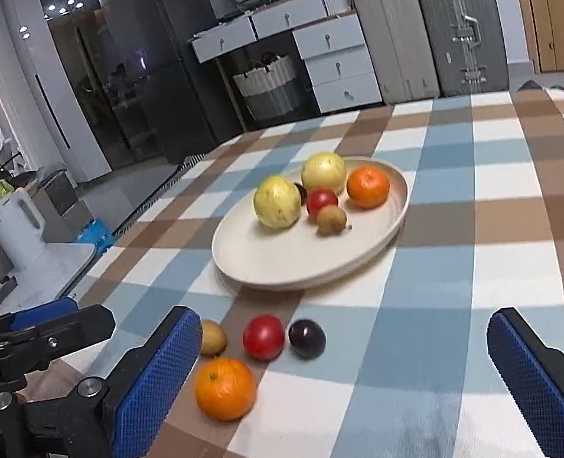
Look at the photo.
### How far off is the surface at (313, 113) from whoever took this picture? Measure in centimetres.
Its depth is about 216.9 cm.

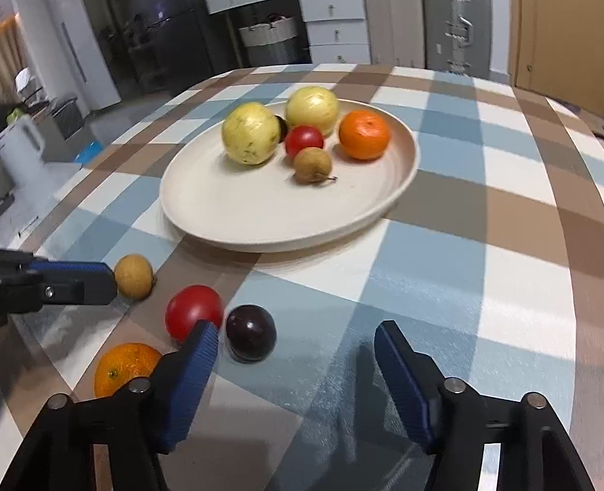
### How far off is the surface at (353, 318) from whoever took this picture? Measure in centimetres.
Its depth is about 14.7 cm.

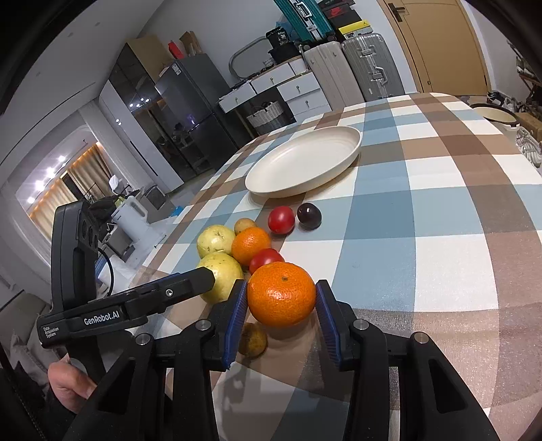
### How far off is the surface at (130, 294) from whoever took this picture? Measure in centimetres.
Its depth is about 8.8 cm.

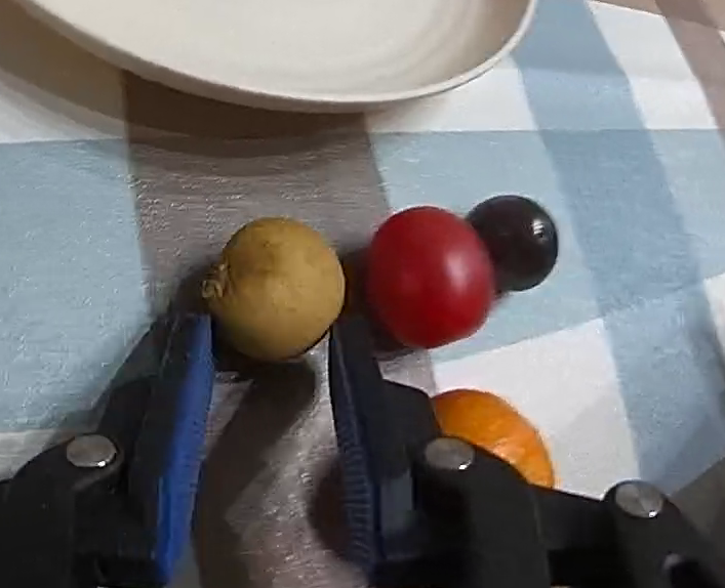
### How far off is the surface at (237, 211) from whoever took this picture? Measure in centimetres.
Its depth is about 15.0 cm.

